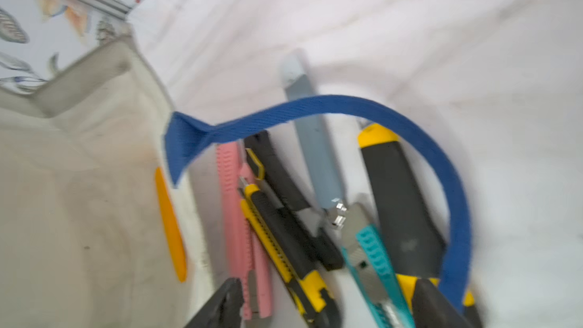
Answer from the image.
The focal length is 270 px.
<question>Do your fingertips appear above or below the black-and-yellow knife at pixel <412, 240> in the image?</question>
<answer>In the image, the fingertips are below the black-and-yellow knife at pixel <412, 240>.</answer>
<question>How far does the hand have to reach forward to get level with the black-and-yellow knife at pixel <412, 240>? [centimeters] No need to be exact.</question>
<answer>It's 7 cm.</answer>
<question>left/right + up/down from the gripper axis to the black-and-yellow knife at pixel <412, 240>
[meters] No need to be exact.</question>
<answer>Move the gripper 0.05 m right and 0.04 m down.</answer>
